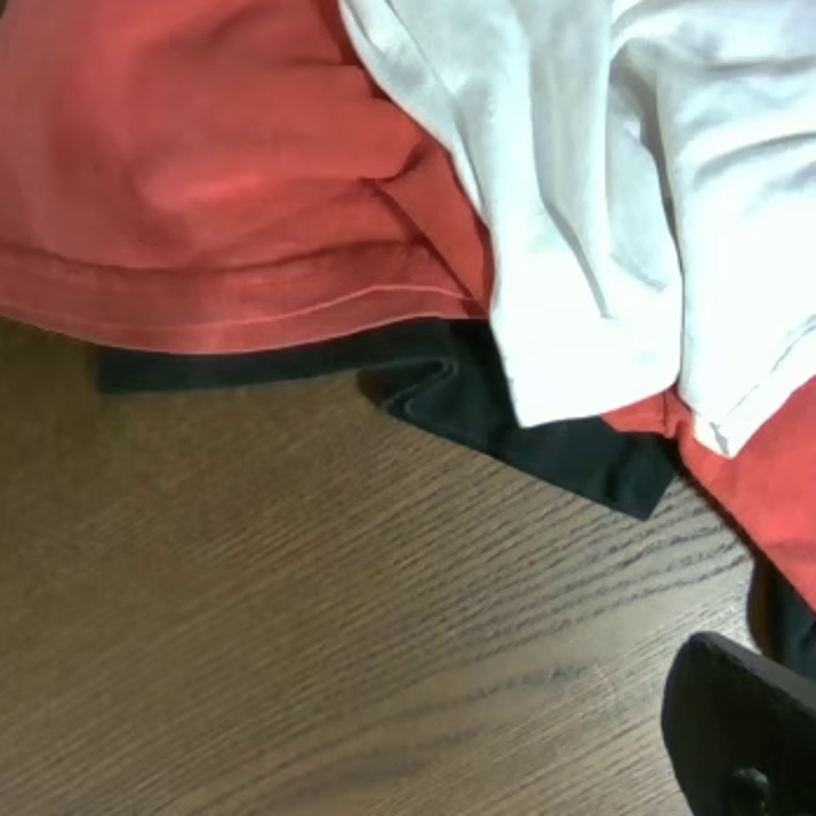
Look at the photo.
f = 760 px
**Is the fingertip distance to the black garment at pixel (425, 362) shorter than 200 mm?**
yes

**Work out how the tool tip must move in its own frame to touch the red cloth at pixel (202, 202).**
left 29 mm, up 34 mm, forward 126 mm

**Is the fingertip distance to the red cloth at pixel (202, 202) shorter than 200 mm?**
yes

